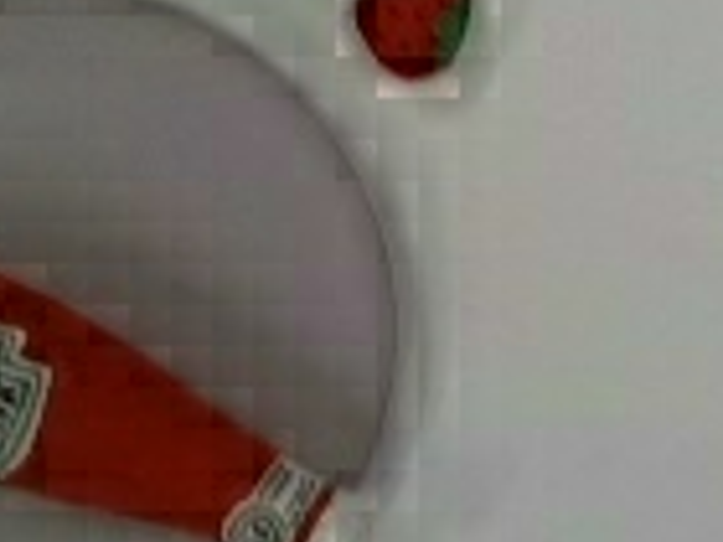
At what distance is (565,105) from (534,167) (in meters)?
0.027

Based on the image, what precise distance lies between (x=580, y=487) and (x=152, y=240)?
7.30 inches

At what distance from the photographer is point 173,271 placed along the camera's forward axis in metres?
0.621

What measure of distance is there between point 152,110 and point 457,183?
0.376ft

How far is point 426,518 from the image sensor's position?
61.4cm

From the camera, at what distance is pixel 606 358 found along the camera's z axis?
0.607m

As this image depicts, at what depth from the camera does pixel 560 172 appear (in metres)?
0.615

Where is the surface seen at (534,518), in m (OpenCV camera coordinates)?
(0.065, 0.095, 0.608)

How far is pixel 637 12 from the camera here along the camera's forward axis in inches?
24.25

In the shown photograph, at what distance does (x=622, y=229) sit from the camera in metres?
0.610

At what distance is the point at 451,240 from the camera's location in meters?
0.620

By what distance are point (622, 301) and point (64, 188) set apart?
21.1 cm

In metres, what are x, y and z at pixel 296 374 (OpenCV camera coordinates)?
(-0.024, 0.039, 0.616)

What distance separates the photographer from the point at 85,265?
62.6 cm

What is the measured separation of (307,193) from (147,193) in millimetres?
58

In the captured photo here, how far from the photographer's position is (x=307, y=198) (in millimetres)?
618

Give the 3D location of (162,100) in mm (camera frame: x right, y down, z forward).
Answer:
(-72, -63, 623)

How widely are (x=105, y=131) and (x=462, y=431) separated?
0.172 m
